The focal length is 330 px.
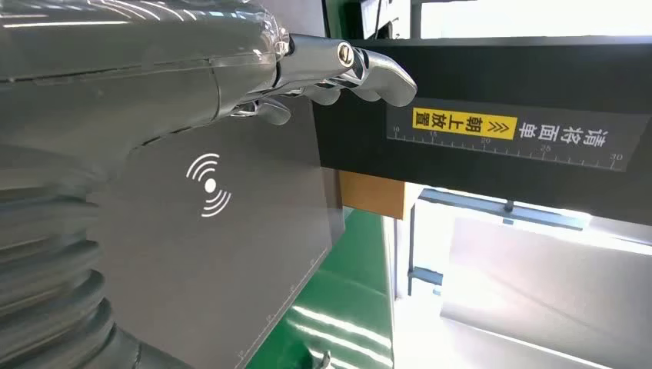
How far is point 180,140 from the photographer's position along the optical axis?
0.730 ft
